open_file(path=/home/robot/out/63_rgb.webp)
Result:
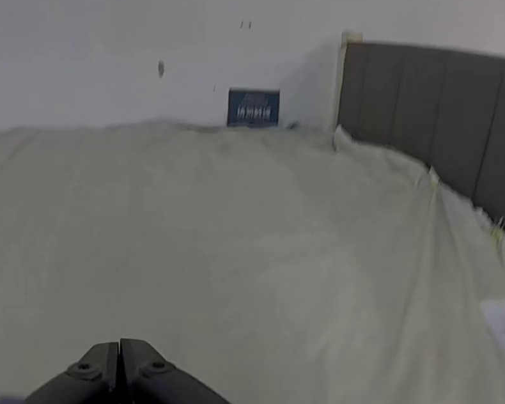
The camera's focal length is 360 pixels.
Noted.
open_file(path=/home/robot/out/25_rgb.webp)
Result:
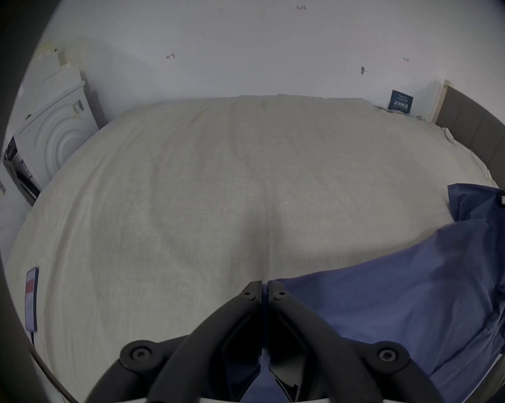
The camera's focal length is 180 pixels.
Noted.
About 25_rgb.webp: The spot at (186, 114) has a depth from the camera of 23.3 inches.
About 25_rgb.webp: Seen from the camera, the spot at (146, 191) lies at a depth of 12.0 inches.
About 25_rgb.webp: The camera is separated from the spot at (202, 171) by 13.1 inches.
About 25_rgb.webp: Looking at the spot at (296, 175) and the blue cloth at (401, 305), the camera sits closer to the blue cloth at (401, 305).
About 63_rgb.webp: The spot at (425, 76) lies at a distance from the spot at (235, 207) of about 21.6 inches.
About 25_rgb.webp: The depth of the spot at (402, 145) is 15.6 inches.
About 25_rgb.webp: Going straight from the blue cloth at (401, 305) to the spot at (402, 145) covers 19.6 inches.
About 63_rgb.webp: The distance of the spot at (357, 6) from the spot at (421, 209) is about 34.7 inches.
